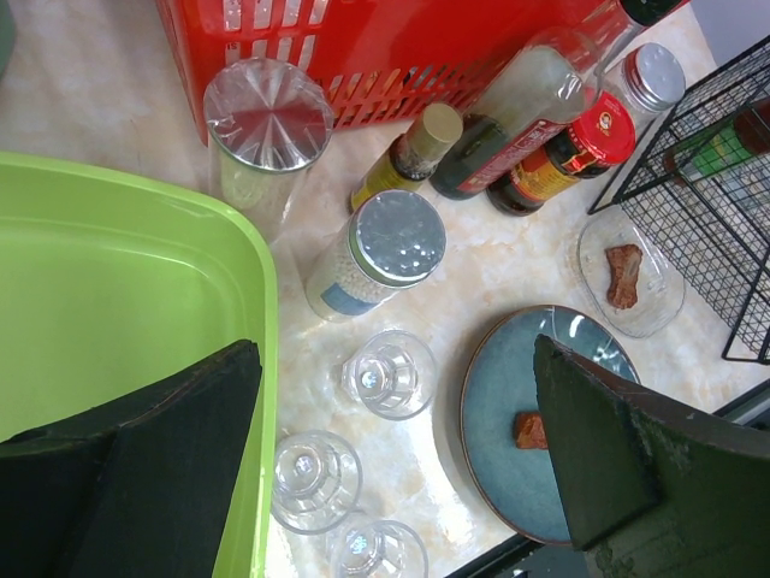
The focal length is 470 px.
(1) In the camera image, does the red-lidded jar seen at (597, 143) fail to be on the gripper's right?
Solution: No.
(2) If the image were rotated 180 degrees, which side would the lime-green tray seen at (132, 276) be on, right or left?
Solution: Right.
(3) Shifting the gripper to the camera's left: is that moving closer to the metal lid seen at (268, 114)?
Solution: Yes.
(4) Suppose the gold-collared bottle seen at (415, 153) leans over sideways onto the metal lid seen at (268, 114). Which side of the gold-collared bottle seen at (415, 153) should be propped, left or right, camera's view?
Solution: Left.
